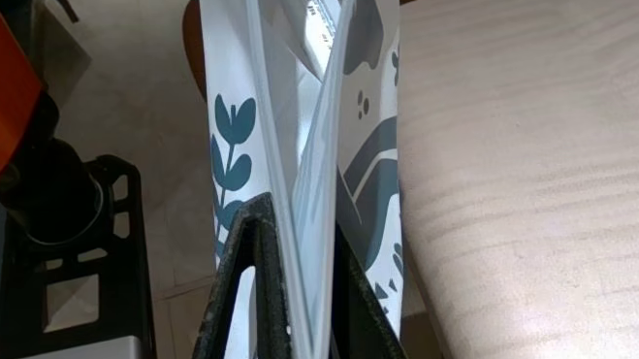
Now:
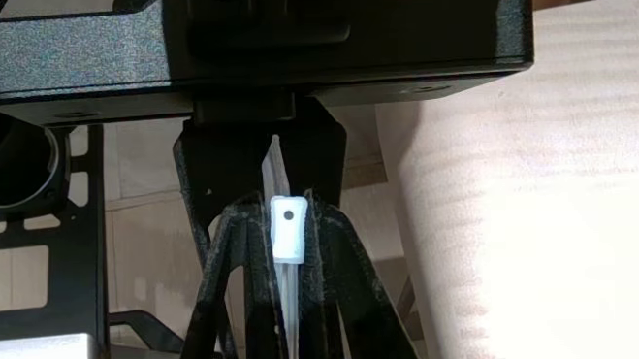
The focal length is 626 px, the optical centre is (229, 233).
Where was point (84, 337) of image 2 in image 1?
[132, 338]
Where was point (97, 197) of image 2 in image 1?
[138, 230]
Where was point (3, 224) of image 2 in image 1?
[60, 260]
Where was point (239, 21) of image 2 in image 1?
moved
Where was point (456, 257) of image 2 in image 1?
[408, 168]
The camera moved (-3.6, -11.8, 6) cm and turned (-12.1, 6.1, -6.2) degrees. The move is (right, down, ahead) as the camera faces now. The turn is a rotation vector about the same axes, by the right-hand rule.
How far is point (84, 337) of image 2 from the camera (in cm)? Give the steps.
Match in image 1: (132, 338)
Lens distortion: small
With the camera's turn undone = (132, 338) rotated by (12.1, -6.1, 6.2) degrees = (60, 191)
Disparity in y = 191 - 337 = -146 px
Pixels from centre = 191 - 233 = -42 px
Depth = (focal length * move down - pixels from centre * move ahead) / disparity = (626 * (-11.8) - (-42) * 6) / (-146) = (-7386.8 - (-252)) / (-146) = -7134.8 / (-146) = 48.9 cm
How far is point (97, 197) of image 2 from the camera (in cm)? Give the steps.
Match in image 1: (138, 230)
Lens distortion: small
With the camera's turn undone = (138, 230) rotated by (12.1, -6.1, 6.2) degrees = (73, 80)
Disparity in y = 80 - 197 = -117 px
Pixels from centre = 80 - 233 = -153 px
Depth = (focal length * move down - pixels from centre * move ahead) / disparity = (626 * (-11.8) - (-153) * 6) / (-117) = (-7386.8 - (-918)) / (-117) = -6468.8 / (-117) = 55.3 cm
